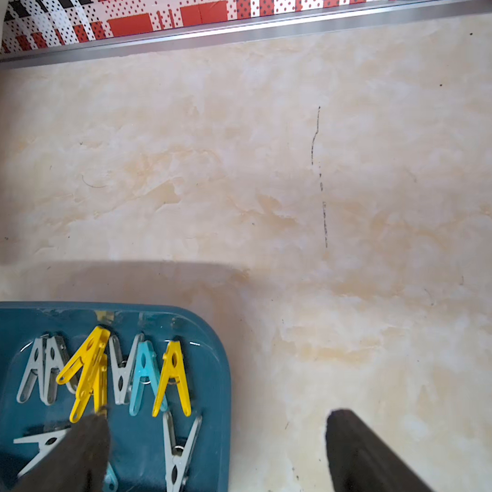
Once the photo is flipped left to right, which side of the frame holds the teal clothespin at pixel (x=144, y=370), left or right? right
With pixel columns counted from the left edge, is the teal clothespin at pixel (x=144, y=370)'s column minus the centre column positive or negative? negative
